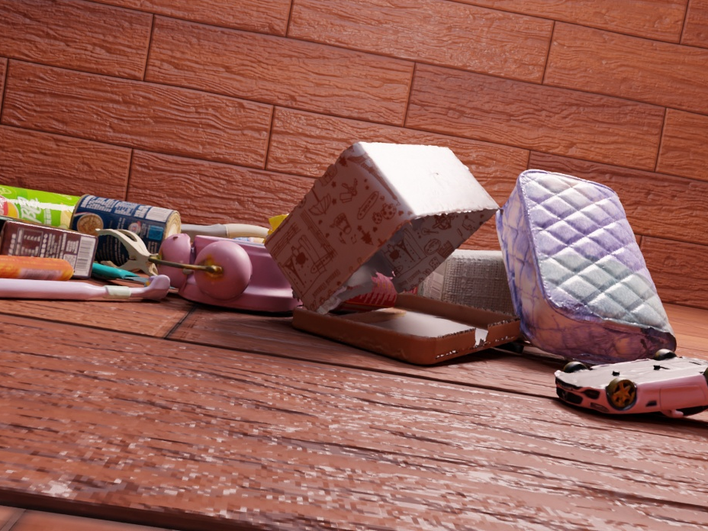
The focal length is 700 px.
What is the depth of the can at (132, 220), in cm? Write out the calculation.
Edges: (72, 213), (179, 231)
Physical size across the line of sight ≈ 12.5 cm
Size in pixels = √((179 − 72)² + (231 − 213)²) = 109 px
Distance from the camera = focal length × physical size ÷ size in pixels = 700 × 12.5 ÷ 109 = 80.3 cm
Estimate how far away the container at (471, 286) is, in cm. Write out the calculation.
Edges: (417, 289), (514, 309)
Physical size across the line of sight ≈ 10.6 cm
Size in pixels = √((514 − 417)² + (309 − 289)²) = 99 px
Distance from the camera = focal length × physical size ÷ size in pixels = 700 × 10.6 ÷ 99 = 74.9 cm
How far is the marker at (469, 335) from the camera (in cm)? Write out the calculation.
Edges: (404, 334), (520, 334)
Physical size across the line of sight ≈ 10.9 cm
Size in pixels = 520 − 404 = 116 px
Distance from the camera = focal length × physical size ÷ size in pixels = 700 × 10.9 ÷ 116 = 65.8 cm
